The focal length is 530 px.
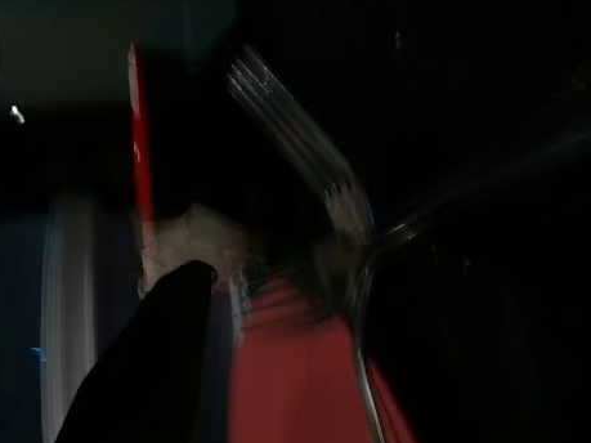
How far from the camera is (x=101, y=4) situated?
29.0cm

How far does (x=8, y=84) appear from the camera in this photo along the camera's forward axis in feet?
0.98

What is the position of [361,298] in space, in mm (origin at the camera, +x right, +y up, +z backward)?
(11, -12, -86)

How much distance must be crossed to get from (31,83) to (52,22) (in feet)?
0.13

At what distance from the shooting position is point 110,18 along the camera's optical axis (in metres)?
0.29

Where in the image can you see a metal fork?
[290, 134]

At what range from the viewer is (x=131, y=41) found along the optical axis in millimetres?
305

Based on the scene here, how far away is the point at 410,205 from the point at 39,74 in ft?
0.90

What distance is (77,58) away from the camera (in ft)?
0.99

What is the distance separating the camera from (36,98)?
0.31 metres

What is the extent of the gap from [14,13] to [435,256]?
282mm

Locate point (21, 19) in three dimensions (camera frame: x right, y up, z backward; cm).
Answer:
(-14.8, 10.9, -27.9)

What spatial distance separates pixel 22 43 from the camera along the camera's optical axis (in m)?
0.28

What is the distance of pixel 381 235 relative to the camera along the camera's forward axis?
0.10m
